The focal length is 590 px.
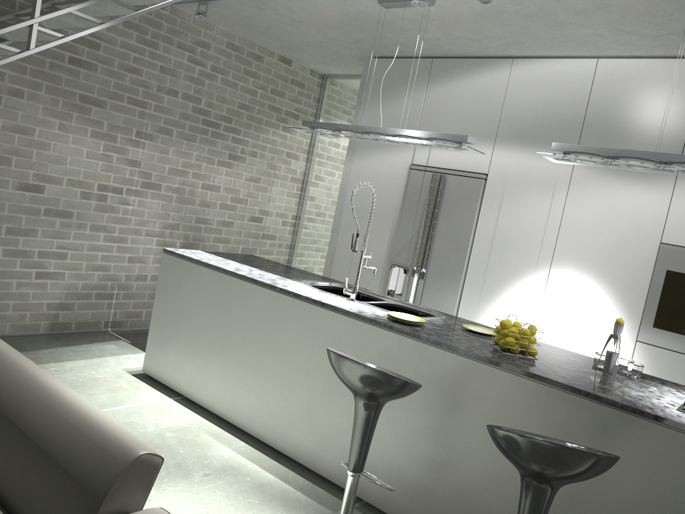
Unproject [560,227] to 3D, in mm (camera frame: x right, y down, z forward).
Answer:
(1660, -221, 4508)

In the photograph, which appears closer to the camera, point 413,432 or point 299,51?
point 413,432

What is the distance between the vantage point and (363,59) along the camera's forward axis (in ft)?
19.3

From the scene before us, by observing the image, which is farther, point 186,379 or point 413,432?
point 186,379

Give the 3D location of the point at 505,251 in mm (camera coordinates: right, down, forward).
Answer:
(1309, -40, 4768)

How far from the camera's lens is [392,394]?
2.53 m

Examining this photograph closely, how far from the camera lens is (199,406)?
410cm

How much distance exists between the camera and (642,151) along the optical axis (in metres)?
3.03

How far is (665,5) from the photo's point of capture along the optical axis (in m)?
3.33

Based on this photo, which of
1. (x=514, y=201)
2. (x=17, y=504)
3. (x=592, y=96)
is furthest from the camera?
(x=514, y=201)

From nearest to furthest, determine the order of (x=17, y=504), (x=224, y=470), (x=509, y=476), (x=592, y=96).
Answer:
(x=17, y=504) < (x=509, y=476) < (x=224, y=470) < (x=592, y=96)

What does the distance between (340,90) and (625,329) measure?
4.06 m

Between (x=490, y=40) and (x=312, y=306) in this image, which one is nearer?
(x=312, y=306)

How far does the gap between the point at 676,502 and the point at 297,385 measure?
200cm

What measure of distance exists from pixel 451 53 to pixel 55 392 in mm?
4197

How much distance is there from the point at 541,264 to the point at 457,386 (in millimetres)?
2038

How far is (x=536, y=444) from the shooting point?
1.96 m

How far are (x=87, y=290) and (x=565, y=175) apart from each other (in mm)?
4108

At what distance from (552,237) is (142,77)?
3711 millimetres

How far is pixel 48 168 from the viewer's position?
4747 millimetres

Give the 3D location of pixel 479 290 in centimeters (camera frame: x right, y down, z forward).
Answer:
(113, 28, 489)

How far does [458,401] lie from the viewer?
9.46 feet

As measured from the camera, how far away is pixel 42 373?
223cm
